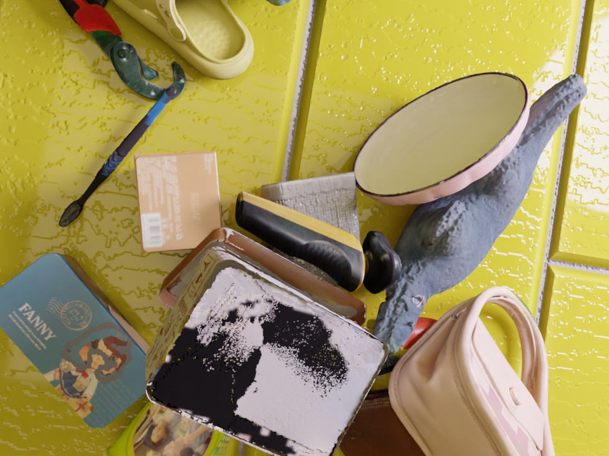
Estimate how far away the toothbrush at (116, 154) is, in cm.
60.9
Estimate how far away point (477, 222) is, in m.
0.572
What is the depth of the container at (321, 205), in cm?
61.7
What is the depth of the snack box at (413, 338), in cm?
64.3
